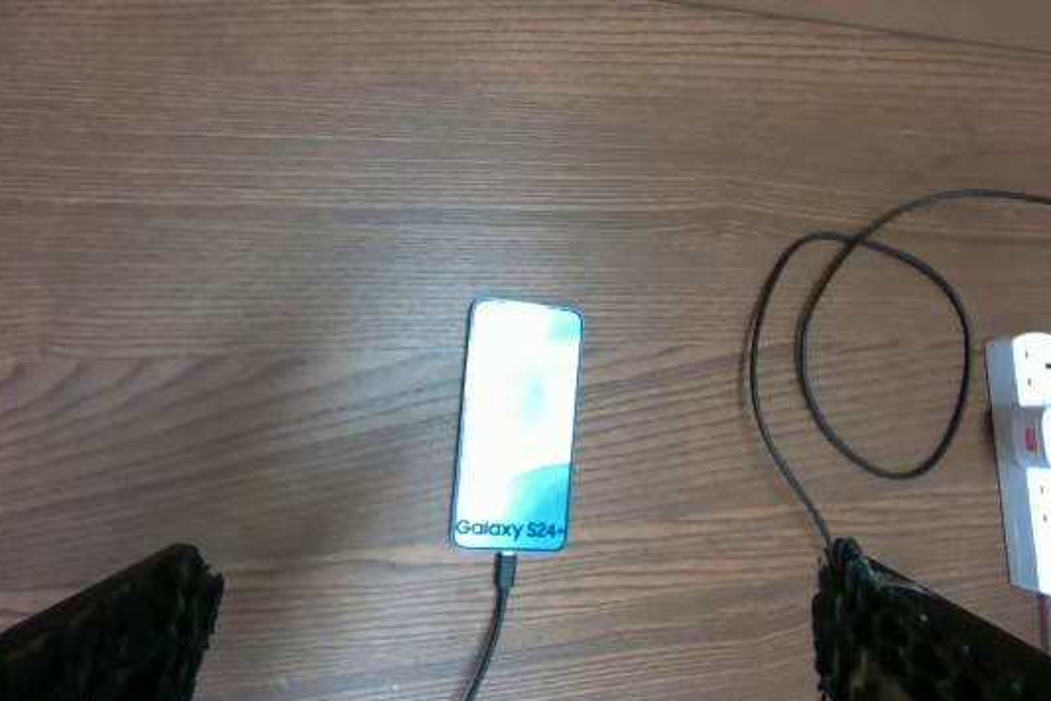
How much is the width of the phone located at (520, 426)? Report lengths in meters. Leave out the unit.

0.074

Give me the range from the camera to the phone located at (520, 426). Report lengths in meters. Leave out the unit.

0.412

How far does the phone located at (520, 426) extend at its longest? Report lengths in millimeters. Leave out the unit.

157

